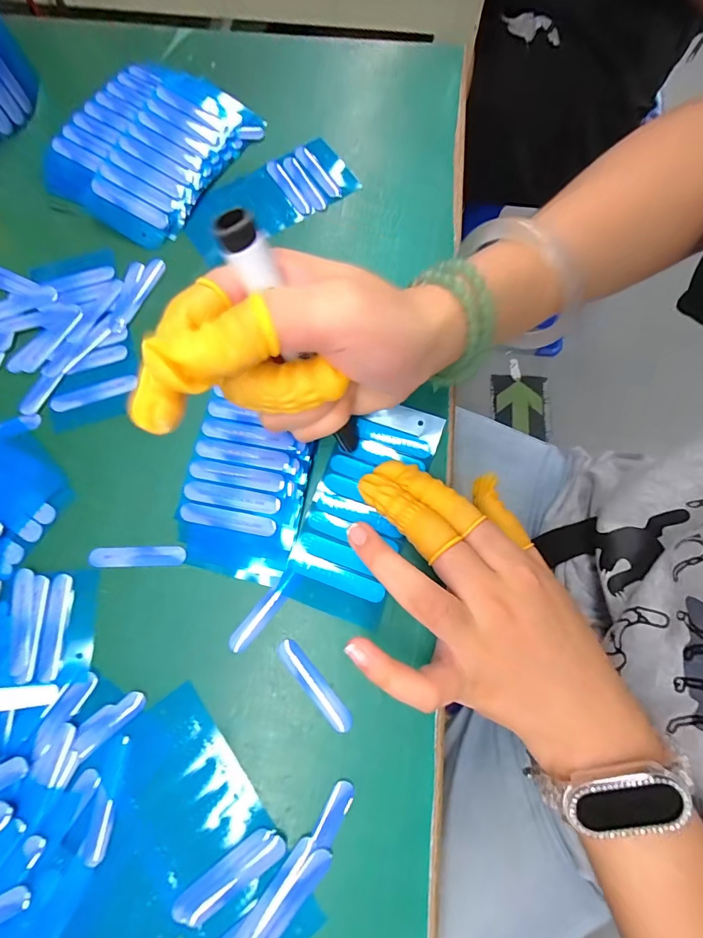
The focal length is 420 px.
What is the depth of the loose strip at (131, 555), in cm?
22.2
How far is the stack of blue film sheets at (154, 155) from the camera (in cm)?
28.6
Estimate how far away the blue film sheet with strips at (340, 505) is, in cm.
22.8
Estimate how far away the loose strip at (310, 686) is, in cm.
20.5
